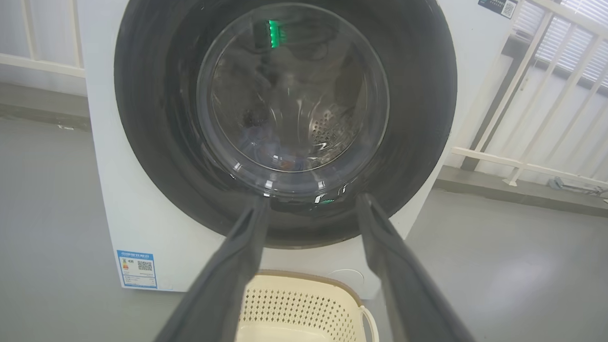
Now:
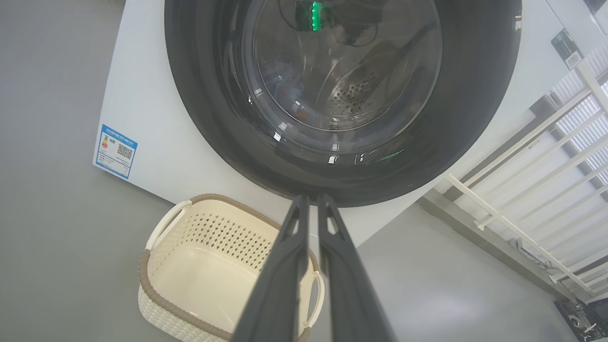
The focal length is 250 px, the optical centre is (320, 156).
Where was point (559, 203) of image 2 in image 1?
[578, 127]
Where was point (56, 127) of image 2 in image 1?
[77, 266]
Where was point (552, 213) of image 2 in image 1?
[576, 139]
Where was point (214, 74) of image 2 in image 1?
[189, 168]
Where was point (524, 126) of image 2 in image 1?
[506, 71]
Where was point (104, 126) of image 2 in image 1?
[118, 251]
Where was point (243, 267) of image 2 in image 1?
[293, 328]
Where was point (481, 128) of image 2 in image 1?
[450, 109]
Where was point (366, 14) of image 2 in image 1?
[298, 57]
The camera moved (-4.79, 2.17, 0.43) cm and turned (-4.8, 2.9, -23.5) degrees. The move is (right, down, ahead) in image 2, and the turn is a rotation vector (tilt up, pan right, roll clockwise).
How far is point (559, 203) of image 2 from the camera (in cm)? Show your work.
In image 1: (578, 127)
Lens distortion: too large to triangulate
Depth by eye ≈ 122.9 cm
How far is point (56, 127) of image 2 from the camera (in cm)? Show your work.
In image 1: (77, 266)
Lens distortion: too large to triangulate
Depth by eye ≈ 46.0 cm
